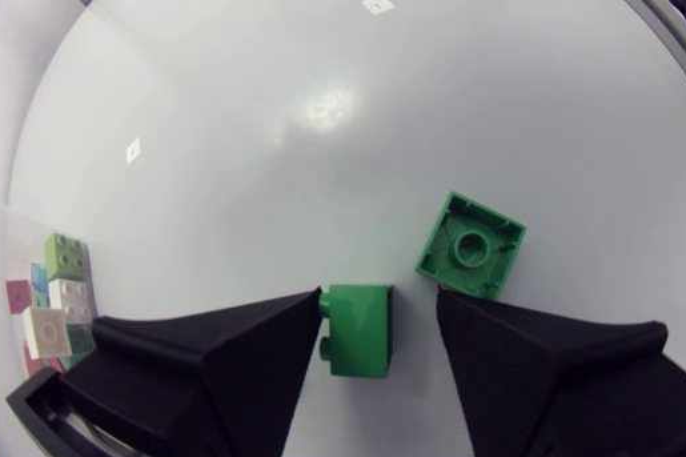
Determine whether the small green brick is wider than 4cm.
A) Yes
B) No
B) No
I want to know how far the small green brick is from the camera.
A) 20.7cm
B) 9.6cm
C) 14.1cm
B) 9.6cm
